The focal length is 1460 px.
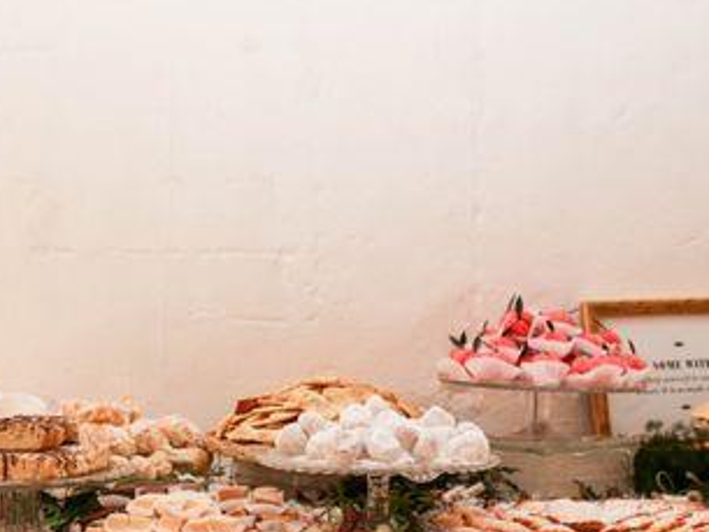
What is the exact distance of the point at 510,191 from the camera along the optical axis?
11.2 feet

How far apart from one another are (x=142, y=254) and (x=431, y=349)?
0.72 meters

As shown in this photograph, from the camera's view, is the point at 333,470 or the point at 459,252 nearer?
the point at 333,470

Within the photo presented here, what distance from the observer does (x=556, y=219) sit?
3421 mm

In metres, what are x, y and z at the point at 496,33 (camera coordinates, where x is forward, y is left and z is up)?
(3.42, -0.33, 0.54)

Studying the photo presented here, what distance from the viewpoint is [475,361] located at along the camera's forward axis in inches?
114

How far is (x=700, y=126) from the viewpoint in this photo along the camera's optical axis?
340cm

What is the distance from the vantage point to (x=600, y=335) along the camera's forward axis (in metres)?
3.02

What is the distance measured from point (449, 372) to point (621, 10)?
103cm

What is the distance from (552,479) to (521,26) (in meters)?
1.12

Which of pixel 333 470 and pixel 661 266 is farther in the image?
pixel 661 266

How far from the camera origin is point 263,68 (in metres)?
3.46

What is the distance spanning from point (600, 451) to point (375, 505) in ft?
1.76

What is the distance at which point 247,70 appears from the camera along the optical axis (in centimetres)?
347

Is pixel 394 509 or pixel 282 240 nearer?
pixel 394 509

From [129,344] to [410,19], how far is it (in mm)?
1014

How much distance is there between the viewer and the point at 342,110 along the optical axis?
345cm

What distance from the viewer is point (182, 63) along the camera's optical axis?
3468 millimetres

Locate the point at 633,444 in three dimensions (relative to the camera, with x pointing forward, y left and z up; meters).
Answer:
(3.00, -0.57, -0.37)

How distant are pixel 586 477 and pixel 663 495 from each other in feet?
0.50

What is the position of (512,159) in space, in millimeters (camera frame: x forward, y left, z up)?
(3420, -369, 249)
